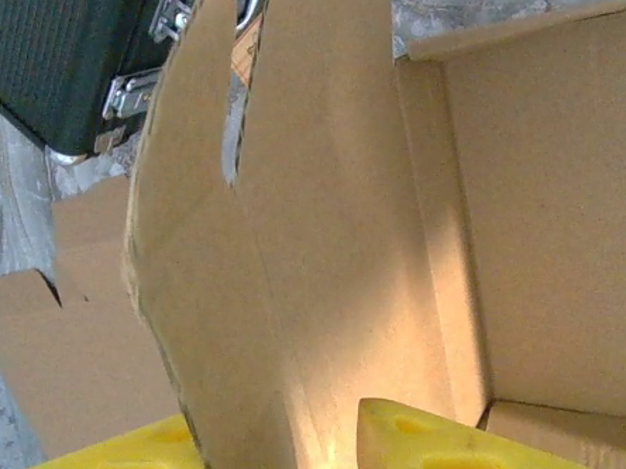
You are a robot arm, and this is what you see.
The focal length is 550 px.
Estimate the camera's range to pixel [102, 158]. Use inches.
14.5 in
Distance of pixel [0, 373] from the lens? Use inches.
23.9 in
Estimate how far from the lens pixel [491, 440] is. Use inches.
3.0 in
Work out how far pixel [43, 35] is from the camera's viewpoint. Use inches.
10.0 in
